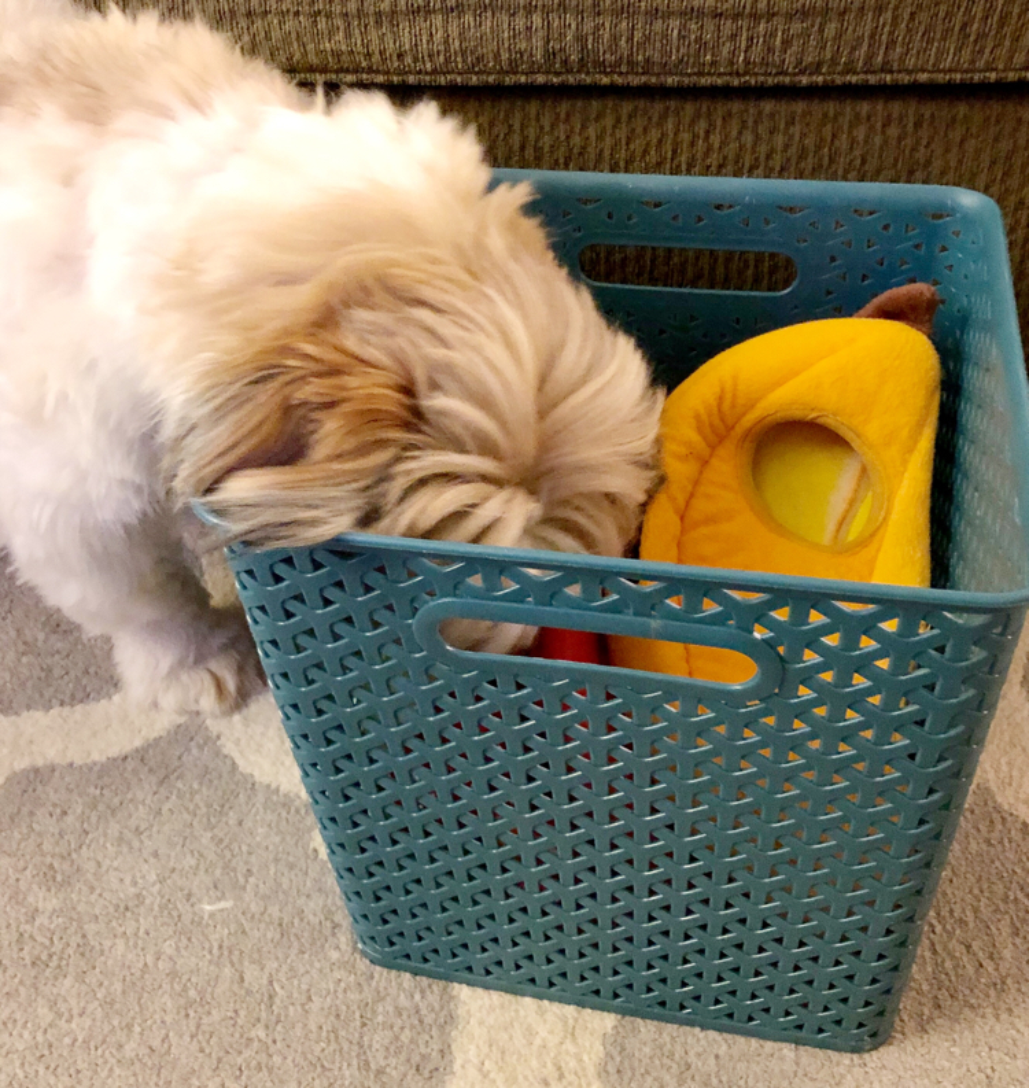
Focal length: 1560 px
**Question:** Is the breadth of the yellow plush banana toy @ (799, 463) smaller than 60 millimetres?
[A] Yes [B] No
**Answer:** [B]

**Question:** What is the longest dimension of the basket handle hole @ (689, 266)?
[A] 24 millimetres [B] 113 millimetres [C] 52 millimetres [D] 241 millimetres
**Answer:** [B]

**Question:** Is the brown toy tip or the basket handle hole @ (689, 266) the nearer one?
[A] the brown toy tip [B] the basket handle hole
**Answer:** [A]

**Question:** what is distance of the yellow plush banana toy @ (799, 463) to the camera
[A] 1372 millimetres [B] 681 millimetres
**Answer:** [B]

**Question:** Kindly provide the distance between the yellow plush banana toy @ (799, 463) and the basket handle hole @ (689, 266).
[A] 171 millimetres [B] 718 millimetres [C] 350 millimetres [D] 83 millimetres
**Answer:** [A]

